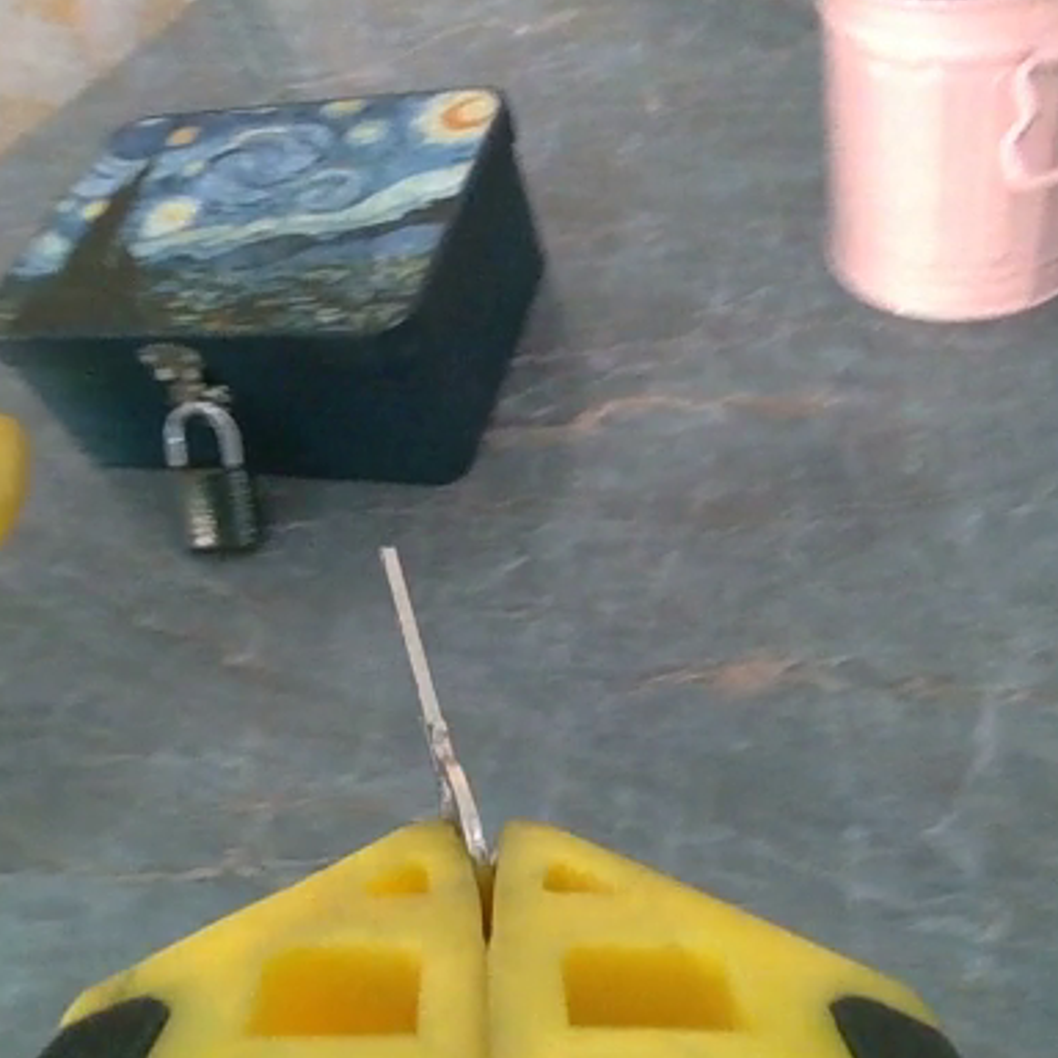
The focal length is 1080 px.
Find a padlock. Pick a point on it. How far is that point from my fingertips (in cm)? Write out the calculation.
Where the fingertips would meet: pixel (497, 881), depth ≈ 9.3 cm
Padlock: pixel (221, 524), depth ≈ 36.5 cm
Ahead = object depth - fingertip depth = 36.5 - 9.3 = 27.2 cm
Right of the fingertips ≈ -9.2 cm
Down from the fingertips ≈ -1.9 cm
Straight-line distance = √(ahead² + right² + down²) = √(27.2² + (-9.2)² + (-1.9)²) = 28.8 cm
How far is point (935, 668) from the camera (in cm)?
28.4
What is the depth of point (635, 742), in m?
0.29
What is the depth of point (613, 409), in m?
0.37
